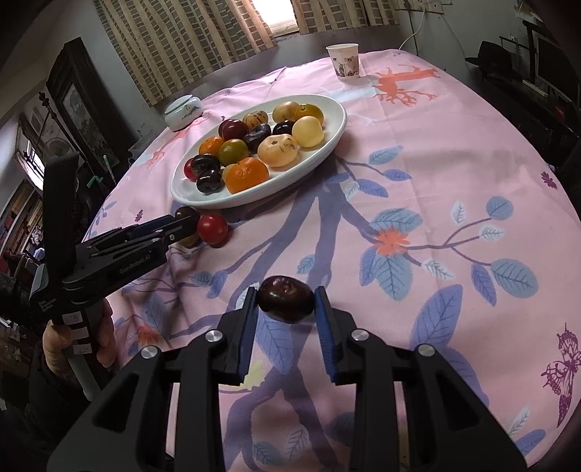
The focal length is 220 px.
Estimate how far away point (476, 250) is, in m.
0.118
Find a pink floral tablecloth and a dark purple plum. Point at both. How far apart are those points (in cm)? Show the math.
Pink floral tablecloth: pixel (454, 163), depth ≈ 16.7 cm
Dark purple plum: pixel (286, 300), depth ≈ 11.0 cm
Offset in the image plane ≈ 19.6 cm
Depth offset = 16.7 - 11.0 = 5.7 cm
Straight-line distance = sqrt(offset in the image plane^2 + depth offset^2) = sqrt(19.6^2 + 5.7^2) = 20.4 cm
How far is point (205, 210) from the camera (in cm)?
25.8
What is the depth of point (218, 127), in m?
0.354
